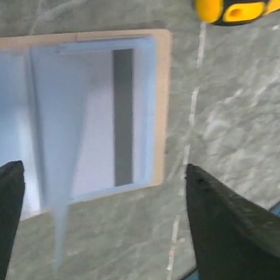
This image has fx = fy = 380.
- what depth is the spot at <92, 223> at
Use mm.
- 250 millimetres
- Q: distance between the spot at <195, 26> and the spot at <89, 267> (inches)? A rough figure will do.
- 7 inches
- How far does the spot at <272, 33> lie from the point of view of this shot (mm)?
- 280 millimetres
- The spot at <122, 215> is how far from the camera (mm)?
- 262 millimetres
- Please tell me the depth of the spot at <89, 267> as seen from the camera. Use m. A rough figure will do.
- 0.26 metres
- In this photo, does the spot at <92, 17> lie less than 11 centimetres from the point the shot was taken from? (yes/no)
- no
